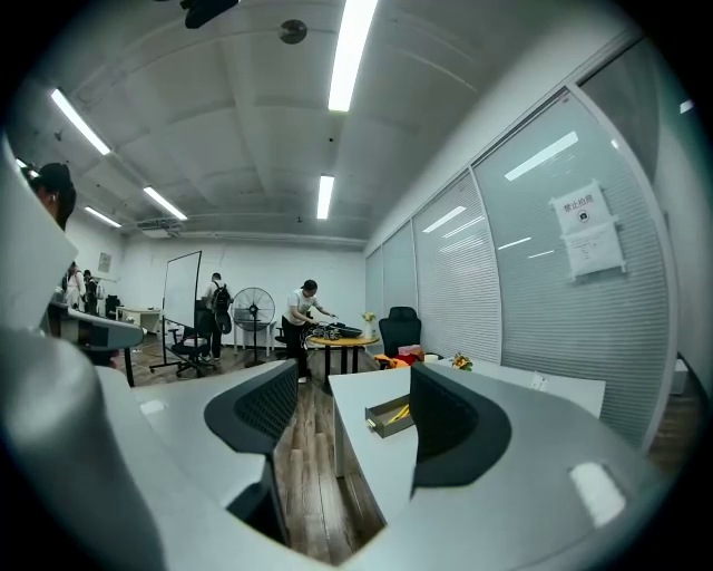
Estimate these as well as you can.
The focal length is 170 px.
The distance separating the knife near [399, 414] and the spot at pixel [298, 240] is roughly 3.93 m.
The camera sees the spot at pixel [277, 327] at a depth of 3.56 m.
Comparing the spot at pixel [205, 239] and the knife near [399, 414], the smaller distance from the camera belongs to the knife near [399, 414].
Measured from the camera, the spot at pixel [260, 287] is 3.68 m away.
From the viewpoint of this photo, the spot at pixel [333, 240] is 3.81 m away.
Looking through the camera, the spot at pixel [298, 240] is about 3.81 m away.
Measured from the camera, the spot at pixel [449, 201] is 1.51 m away.
